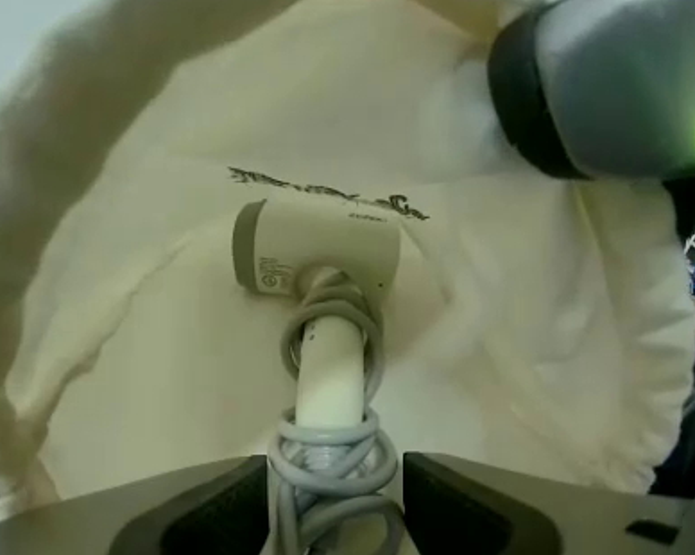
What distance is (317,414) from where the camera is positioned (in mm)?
86

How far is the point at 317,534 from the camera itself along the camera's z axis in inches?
2.49

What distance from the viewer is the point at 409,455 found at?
0.255 feet

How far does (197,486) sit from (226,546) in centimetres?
1.9

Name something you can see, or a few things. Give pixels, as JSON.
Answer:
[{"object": "white hair dryer", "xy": [314, 256]}, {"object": "grey cord", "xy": [335, 471]}, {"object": "bag", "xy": [88, 65]}]

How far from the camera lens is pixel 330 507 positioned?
0.068 m

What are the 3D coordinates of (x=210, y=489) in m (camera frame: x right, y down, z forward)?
(-0.036, 0.053, 0.051)

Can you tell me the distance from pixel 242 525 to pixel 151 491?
30 mm

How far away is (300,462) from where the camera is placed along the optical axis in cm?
7.5

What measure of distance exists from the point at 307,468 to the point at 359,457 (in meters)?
0.018

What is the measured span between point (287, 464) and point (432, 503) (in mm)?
48

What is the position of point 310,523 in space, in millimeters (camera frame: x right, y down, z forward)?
(-12, 79, 65)

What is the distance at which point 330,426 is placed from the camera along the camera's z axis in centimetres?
8.3

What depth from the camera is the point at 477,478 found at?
0.185 feet

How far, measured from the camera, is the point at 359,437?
80 mm
